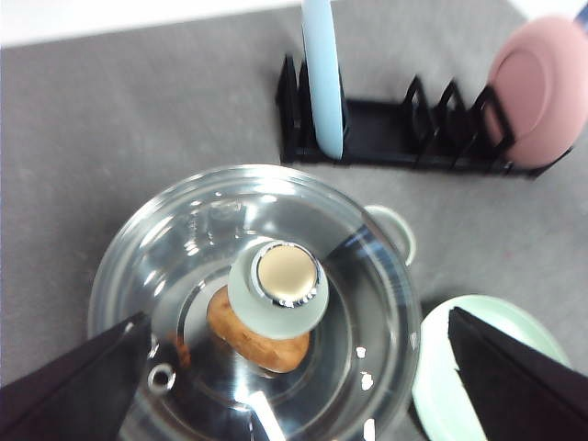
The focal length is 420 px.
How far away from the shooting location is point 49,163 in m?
0.477

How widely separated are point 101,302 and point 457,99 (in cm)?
53.8

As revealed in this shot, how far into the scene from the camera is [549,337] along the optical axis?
49.5 centimetres

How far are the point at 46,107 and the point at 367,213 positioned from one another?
0.417 metres

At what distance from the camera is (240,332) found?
1.123 feet

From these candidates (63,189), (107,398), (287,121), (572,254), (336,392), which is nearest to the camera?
(107,398)

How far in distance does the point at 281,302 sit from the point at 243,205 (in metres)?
0.138

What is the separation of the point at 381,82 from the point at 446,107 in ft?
0.378

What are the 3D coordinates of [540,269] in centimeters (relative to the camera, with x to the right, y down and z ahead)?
(32.1, 6.8, 57.4)

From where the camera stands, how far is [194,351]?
381 millimetres

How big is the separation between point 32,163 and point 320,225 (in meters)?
0.337

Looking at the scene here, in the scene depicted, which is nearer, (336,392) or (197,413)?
(197,413)

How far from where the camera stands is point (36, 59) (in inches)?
21.38

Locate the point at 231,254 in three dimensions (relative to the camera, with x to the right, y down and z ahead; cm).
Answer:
(-7.3, 3.4, 40.5)

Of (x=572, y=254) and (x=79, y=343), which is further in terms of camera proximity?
(x=572, y=254)

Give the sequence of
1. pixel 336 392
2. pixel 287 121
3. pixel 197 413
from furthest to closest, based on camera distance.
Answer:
pixel 287 121
pixel 336 392
pixel 197 413

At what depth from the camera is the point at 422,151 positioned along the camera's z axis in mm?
578

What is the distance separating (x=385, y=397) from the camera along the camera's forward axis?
12.21 inches

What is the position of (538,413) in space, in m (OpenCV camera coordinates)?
(0.044, 0.037, 0.079)

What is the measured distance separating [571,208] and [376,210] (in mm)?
418

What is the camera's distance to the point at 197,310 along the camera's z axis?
0.392 m

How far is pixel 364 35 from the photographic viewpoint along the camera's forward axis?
28.75 inches

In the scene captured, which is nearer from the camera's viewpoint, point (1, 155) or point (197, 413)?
point (197, 413)
